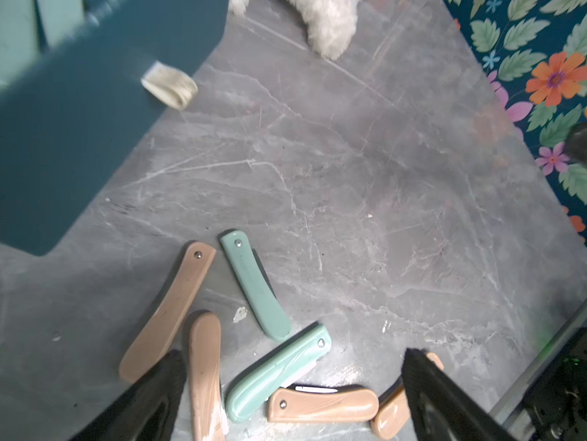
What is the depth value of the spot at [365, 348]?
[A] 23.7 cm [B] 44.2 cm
A
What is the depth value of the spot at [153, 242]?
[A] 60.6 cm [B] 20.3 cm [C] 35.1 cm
B
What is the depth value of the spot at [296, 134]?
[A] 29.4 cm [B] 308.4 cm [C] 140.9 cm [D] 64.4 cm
A
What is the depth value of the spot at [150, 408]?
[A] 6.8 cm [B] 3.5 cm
A
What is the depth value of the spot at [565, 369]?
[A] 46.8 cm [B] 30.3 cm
B
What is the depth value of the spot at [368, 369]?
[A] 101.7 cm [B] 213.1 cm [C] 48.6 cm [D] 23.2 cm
D
